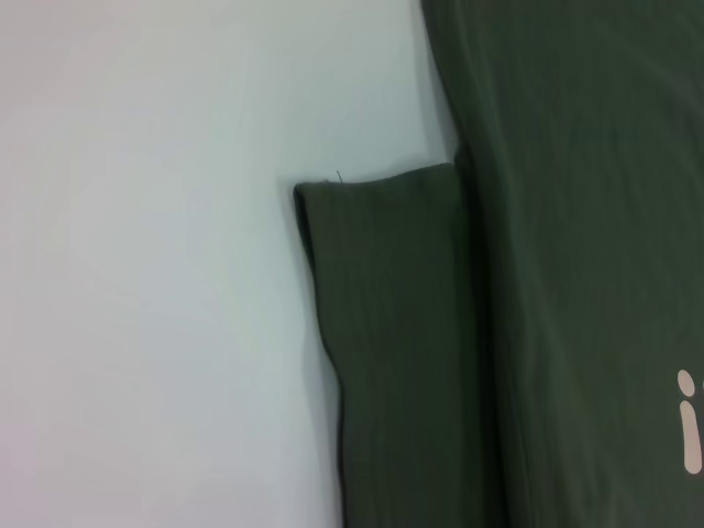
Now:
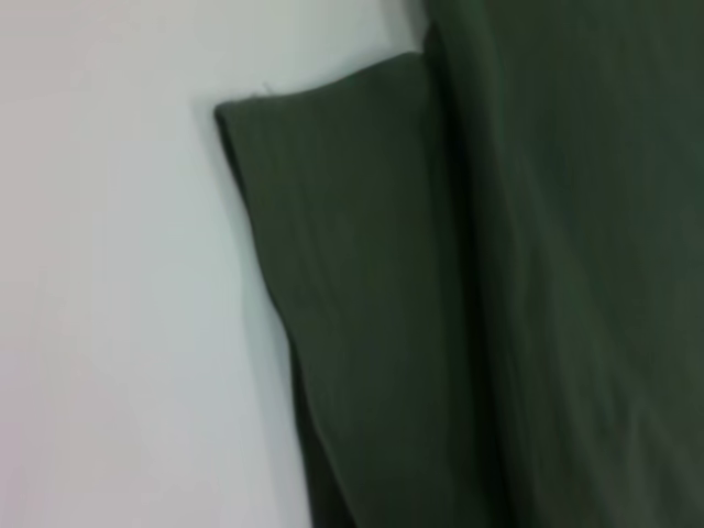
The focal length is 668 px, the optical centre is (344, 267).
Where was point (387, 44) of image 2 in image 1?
[426, 154]
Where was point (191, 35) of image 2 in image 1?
[281, 127]
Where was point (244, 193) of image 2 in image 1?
[312, 259]
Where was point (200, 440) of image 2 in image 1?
[264, 466]
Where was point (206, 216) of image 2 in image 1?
[281, 274]
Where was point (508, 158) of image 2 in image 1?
[522, 259]
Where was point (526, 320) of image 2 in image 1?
[533, 396]
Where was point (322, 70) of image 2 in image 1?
[378, 168]
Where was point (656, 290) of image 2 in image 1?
[630, 388]
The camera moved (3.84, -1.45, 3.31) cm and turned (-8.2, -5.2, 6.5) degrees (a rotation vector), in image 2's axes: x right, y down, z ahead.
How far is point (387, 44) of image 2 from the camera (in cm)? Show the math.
Match in image 1: (426, 154)
Lens distortion: small
With the camera's turn undone = (426, 154) rotated by (8.2, 5.2, -6.5) degrees = (473, 37)
Disparity in x = 473 - 387 = 86 px
Pixels from centre = 473 - 344 = 129 px
Depth = (focal length * move right - pixels from centre * move ahead) / disparity = (668 * 3.84 - 129 * 3.31) / 86 = (2565.12 - 426.99) / 86 = 2138.13 / 86 = 24.9 cm
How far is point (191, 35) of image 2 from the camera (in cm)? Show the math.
Match in image 1: (281, 127)
Lens distortion: small
With the camera's turn undone = (281, 127) rotated by (8.2, 5.2, -6.5) degrees = (319, 30)
Disparity in x = 319 - 191 = 128 px
Pixels from centre = 319 - 344 = -25 px
Depth = (focal length * move right - pixels from centre * move ahead) / disparity = (668 * 3.84 - (-25) * 3.31) / 128 = (2565.12 - (-82.75)) / 128 = 2647.87 / 128 = 20.7 cm
